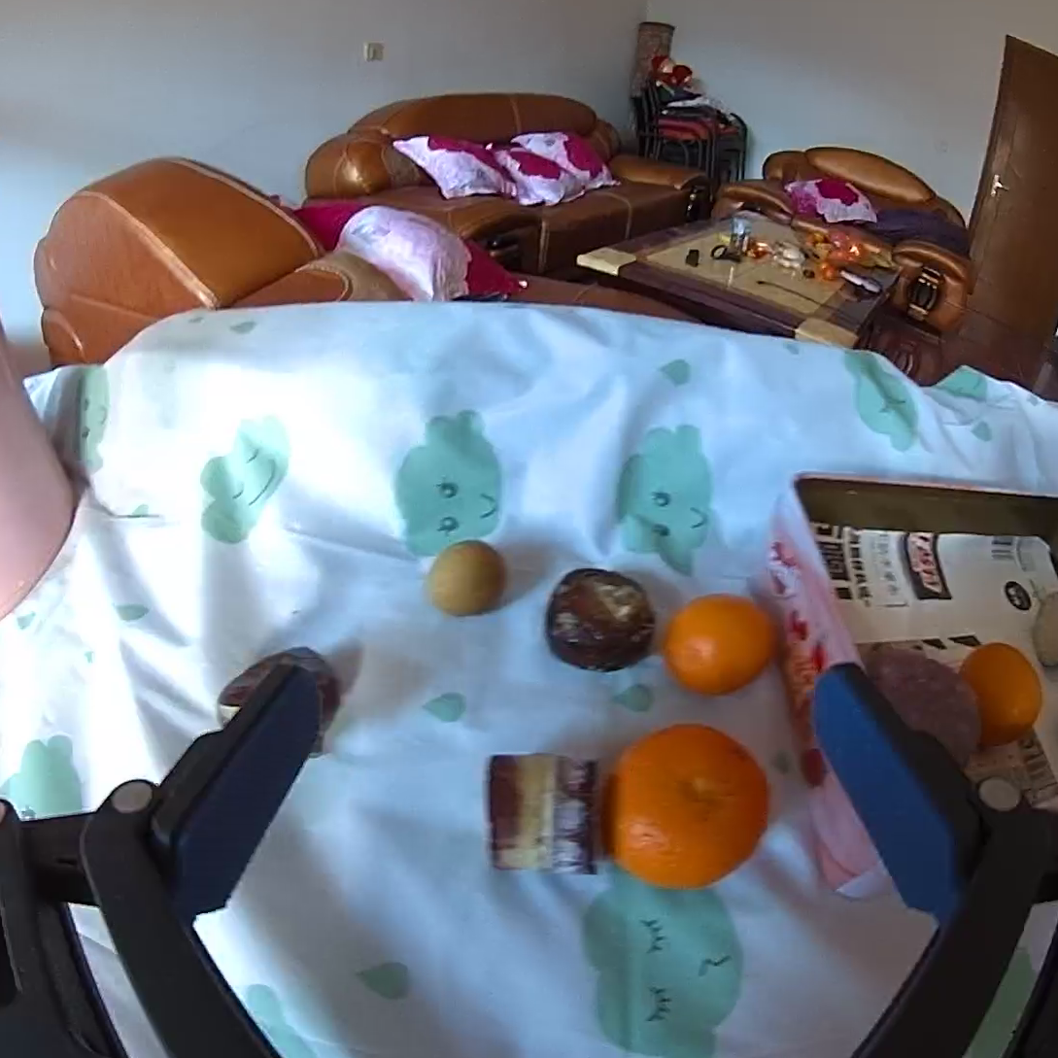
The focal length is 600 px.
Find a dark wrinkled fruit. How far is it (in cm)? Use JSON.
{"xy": [599, 622], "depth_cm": 19.4}
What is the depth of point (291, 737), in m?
0.09
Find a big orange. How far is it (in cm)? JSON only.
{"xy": [686, 793], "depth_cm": 13.5}
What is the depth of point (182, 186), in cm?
86.2
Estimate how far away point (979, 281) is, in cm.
325.5
